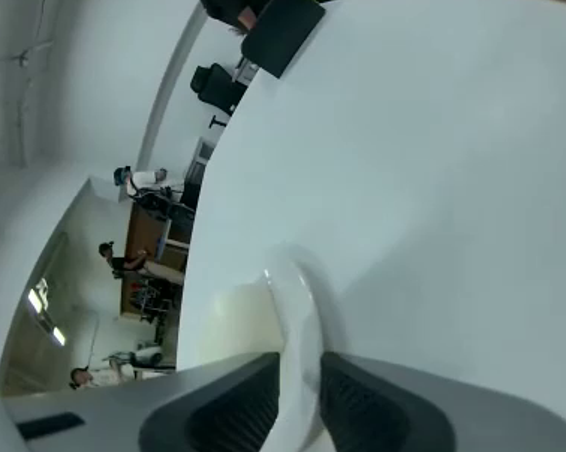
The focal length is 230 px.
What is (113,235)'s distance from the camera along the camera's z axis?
3686 millimetres

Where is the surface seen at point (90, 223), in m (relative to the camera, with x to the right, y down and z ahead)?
(-3.486, -0.096, 3.434)

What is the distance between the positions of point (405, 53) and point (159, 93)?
128.35 inches

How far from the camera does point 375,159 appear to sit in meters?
0.119

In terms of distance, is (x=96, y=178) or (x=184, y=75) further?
(x=96, y=178)

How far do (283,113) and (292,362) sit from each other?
0.275 meters

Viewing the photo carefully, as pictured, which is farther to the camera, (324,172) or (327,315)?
(324,172)

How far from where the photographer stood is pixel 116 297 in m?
4.136

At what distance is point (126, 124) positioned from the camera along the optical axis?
2579 mm

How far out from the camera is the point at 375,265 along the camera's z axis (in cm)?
9.8

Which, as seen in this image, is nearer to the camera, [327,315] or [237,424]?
[237,424]

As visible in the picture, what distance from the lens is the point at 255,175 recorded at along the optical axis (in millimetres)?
287

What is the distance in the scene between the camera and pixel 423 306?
7.3 cm

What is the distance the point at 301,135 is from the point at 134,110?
3292 mm

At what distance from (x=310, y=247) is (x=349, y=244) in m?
0.033

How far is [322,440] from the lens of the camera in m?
0.084

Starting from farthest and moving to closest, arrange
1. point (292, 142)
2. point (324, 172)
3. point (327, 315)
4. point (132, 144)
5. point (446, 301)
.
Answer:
point (132, 144), point (292, 142), point (324, 172), point (327, 315), point (446, 301)

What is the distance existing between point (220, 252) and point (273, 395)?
236mm

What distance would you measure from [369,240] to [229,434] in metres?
0.104

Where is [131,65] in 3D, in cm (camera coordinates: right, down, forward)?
(-178.0, -190.8, 210.2)

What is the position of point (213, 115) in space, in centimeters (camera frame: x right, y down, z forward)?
(-85.9, -136.2, 261.9)

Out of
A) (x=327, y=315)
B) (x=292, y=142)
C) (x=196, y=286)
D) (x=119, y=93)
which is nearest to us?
(x=327, y=315)

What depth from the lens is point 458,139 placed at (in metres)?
0.079
